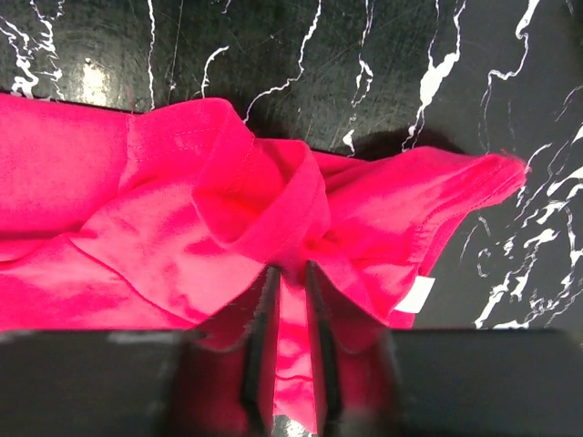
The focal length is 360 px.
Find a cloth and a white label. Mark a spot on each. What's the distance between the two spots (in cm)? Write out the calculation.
Cloth: at (140, 220), depth ≈ 17.3 cm
White label: at (412, 304), depth ≈ 22.2 cm
Difference across the image ≈ 15.7 cm
Depth difference = 22.2 - 17.3 = 4.9 cm
Straight-line distance = sqrt(difference across the image^2 + depth difference^2) = sqrt(15.7^2 + 4.9^2) = 16.4 cm
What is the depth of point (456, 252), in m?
0.23
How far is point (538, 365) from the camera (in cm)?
3.2
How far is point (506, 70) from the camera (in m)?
0.19
